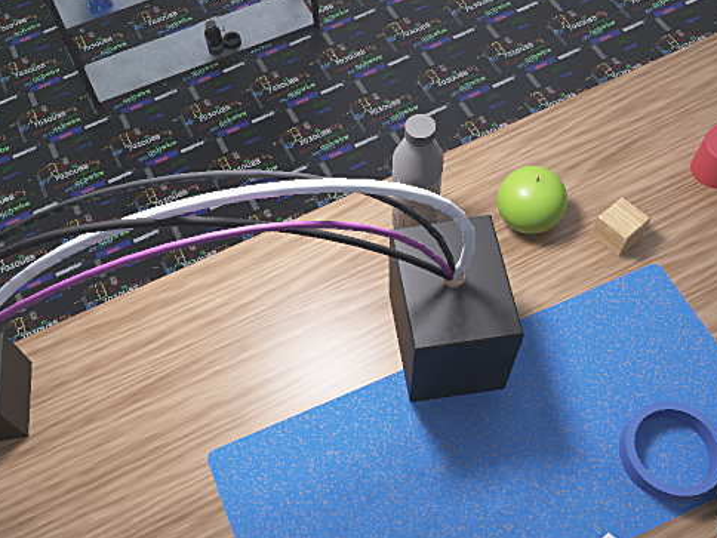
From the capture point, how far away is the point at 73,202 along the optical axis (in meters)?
0.611

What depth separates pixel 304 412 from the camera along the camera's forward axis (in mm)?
827

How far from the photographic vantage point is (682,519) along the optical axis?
2.518 feet

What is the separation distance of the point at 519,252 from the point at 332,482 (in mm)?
333

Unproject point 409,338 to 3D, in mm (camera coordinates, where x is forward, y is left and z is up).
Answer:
(737, -46, -64)

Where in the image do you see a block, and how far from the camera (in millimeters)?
(619, 226), 884 millimeters

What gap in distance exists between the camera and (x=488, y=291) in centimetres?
74.0

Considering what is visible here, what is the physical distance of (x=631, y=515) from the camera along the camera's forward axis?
0.770 m

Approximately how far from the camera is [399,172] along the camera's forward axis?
834mm

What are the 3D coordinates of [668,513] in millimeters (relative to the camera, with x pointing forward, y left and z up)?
(770, -292, -231)

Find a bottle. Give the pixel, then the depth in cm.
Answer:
(418, 168), 82.0 cm

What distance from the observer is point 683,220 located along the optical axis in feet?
3.055

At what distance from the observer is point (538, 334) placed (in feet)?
2.837
